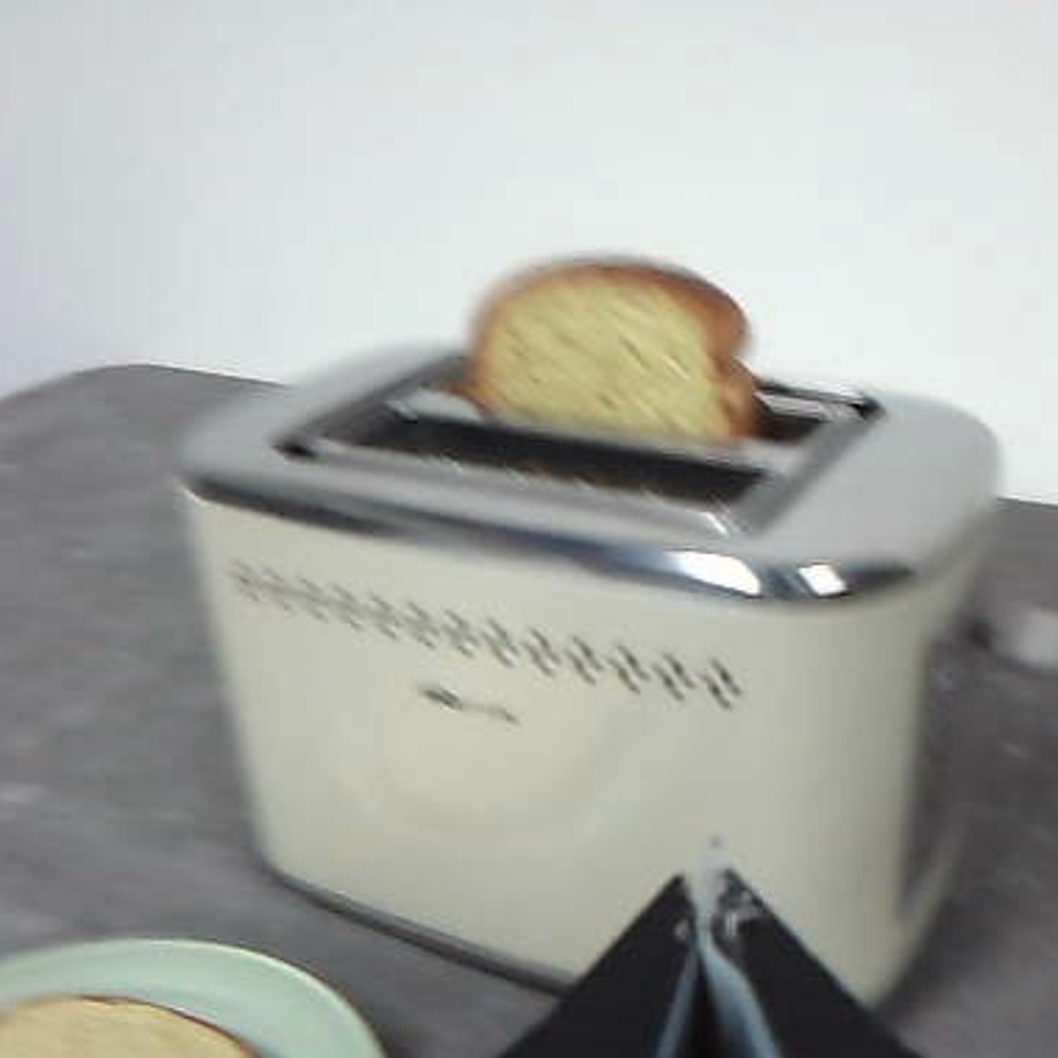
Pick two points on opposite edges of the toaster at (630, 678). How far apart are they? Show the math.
Actual span ≈ 24.0 cm
Edges: (212, 638), (954, 709)
Span in the image = √((954 - 212)² + (709 - 638)²) = 745 px
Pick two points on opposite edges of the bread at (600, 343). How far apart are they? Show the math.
Actual span ≈ 9.1 cm
Edges: (475, 330), (735, 359)
Span in the image = √((735 - 475)² + (359 - 330)²) = 262 px
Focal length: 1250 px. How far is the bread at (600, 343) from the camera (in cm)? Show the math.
Depth = focal length × actual span / span in the image = 1250 × 9.1 / 262 = 43.4 cm
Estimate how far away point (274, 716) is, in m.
0.417
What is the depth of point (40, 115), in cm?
95.9
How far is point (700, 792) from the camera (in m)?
0.354
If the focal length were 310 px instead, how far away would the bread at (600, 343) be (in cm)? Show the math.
Depth = focal length × actual span / span in the image = 310 × 9.1 / 262 = 10.8 cm
